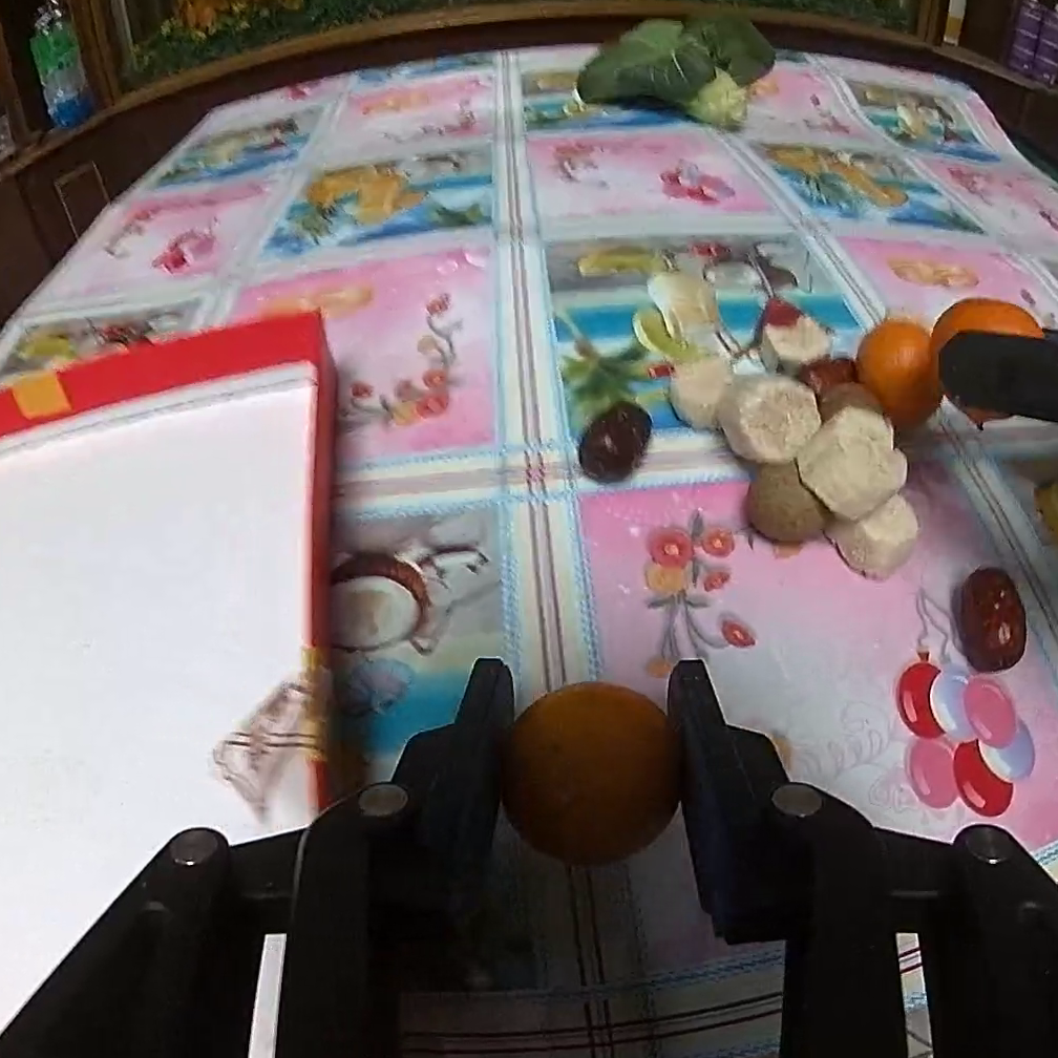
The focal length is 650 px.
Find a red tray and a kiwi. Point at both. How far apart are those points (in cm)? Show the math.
Red tray: at (318, 428), depth ≈ 16.6 cm
Kiwi: at (781, 496), depth ≈ 16.2 cm
Offset in the image plane ≈ 12.5 cm
Depth offset = 16.6 - 16.2 = 0.4 cm
Distance = √(offset in the image plane² + depth offset²) = √(12.5² + 0.4²) = 12.5 cm
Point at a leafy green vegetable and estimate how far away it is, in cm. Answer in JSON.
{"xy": [676, 67], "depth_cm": 37.0}
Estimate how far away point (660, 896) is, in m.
0.117
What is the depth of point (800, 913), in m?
0.062
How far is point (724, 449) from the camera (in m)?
0.196
